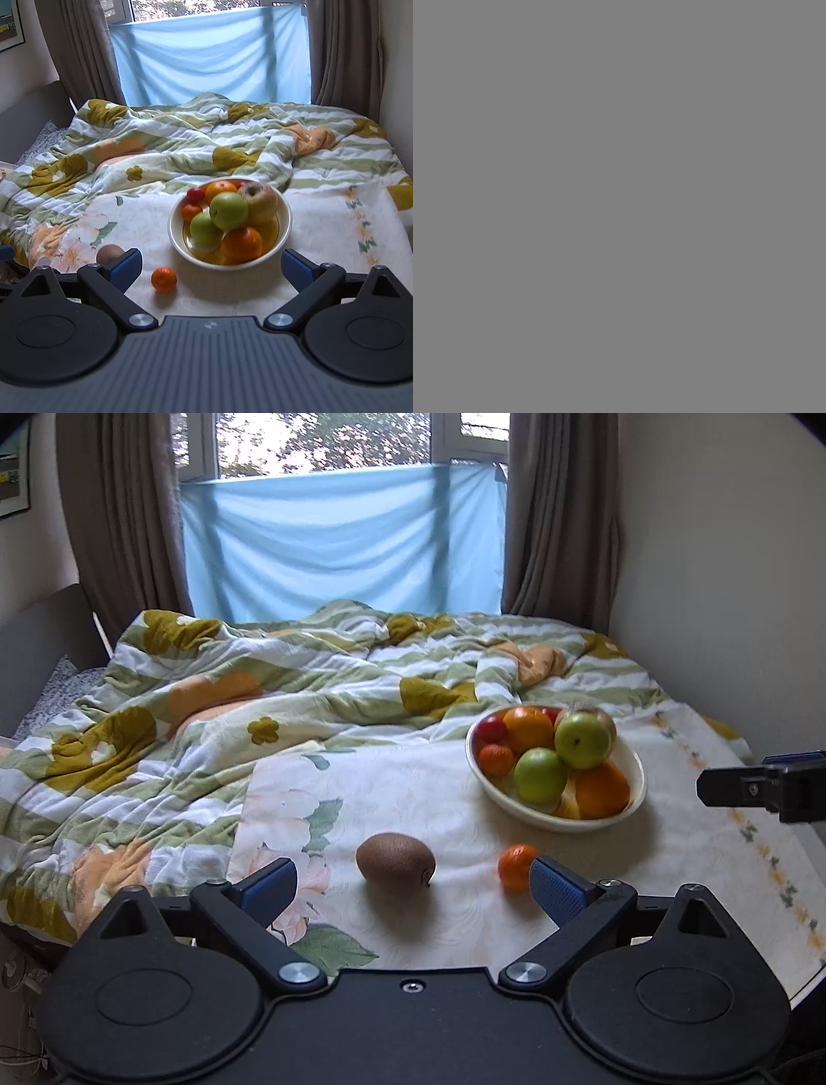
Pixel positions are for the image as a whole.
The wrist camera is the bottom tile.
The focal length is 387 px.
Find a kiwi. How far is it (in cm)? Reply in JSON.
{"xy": [396, 859], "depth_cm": 27.8}
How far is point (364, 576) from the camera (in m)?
1.39
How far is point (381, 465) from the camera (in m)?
1.12
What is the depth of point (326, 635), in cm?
103.3
